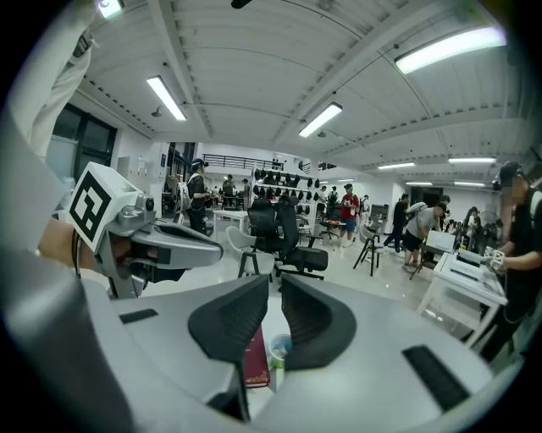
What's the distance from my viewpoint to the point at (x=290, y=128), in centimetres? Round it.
255
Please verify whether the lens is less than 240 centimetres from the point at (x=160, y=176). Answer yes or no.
No
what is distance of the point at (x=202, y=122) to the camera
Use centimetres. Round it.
227
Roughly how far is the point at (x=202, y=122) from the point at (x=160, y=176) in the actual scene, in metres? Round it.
2.84
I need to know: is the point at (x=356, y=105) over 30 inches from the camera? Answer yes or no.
Yes
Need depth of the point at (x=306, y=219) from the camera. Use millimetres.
3741
